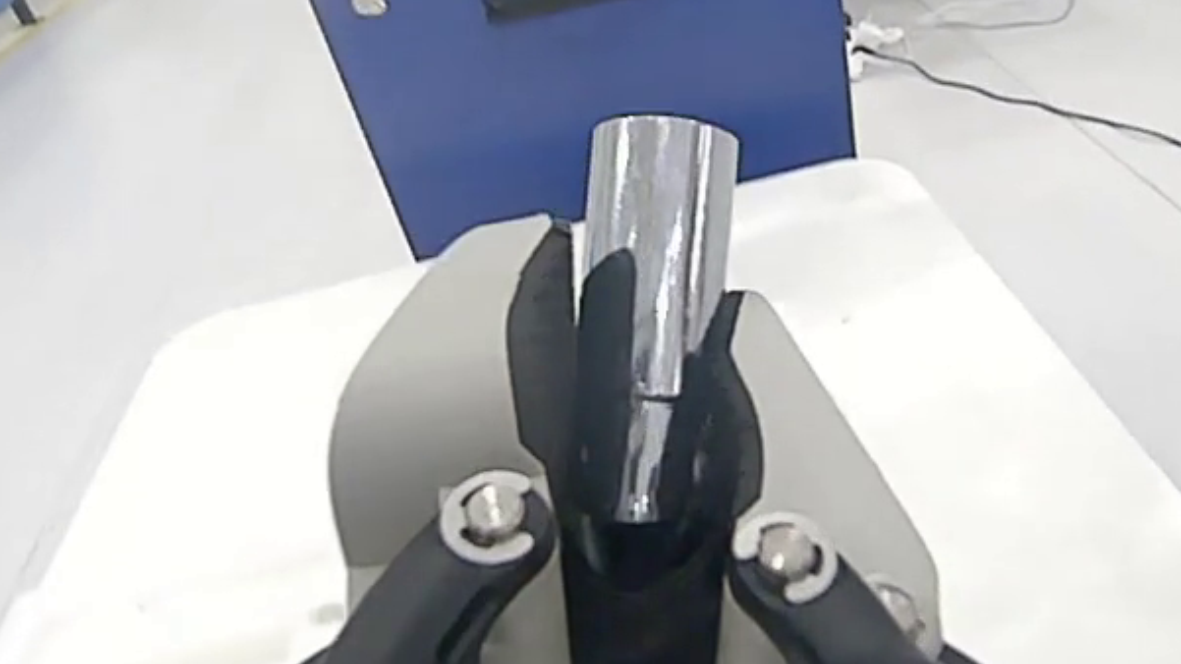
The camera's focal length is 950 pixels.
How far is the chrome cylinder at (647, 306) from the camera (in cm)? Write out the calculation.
Physical size ≈ 5.4 cm
Endpoints: (624, 523), (668, 117)
Size in pixels = √((668 - 624)² + (523 - 117)²) = 408 px
Depth = focal length · physical size / size in pixels = 950 · 5.4 / 408 = 12.6 cm
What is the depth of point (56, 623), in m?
0.465
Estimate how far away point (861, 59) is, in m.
2.430
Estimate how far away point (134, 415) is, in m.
0.658
